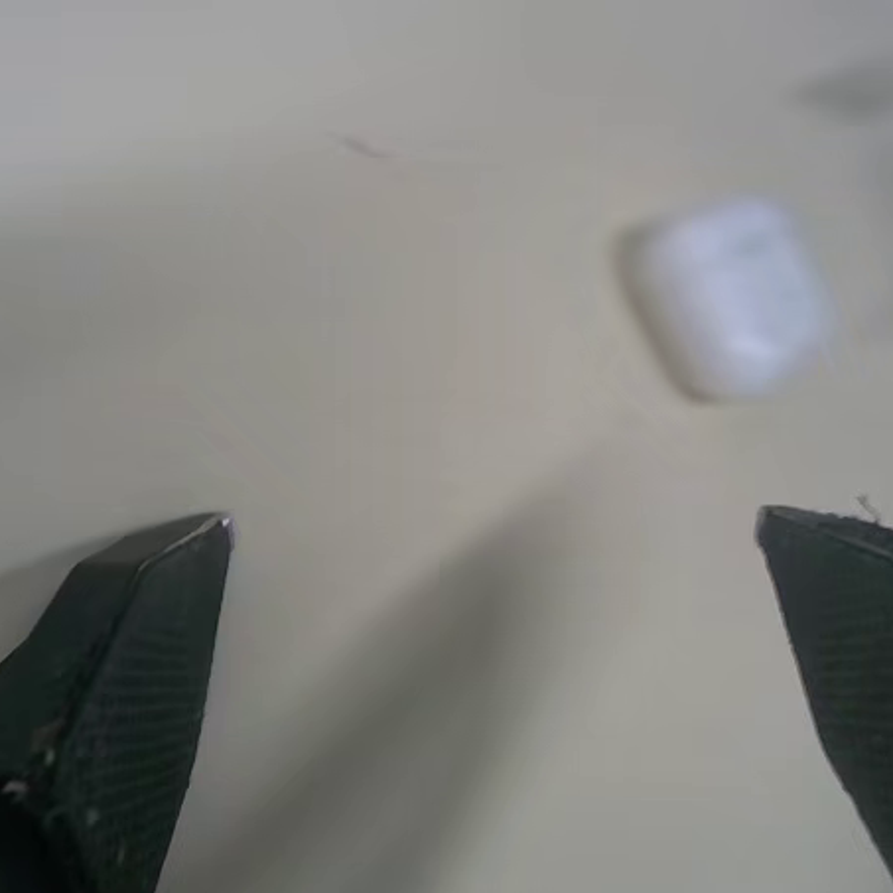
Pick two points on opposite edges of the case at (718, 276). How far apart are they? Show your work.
Physical span ~ 4.7 cm
Endpoints: (688, 212), (774, 392)
Apparent span = sqrt((774 - 688)**2 + (392 - 212)**2) = 199 px
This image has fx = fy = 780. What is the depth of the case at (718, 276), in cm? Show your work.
Distance = focal length * physical span / apparent span = 780 * 4.7 / 199 = 18.4 cm
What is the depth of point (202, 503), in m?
0.111
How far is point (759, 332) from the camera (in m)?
0.177
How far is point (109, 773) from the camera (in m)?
0.064
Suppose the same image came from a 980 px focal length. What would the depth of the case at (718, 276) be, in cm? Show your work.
Distance = focal length * physical span / apparent span = 980 * 4.7 / 199 = 23.1 cm
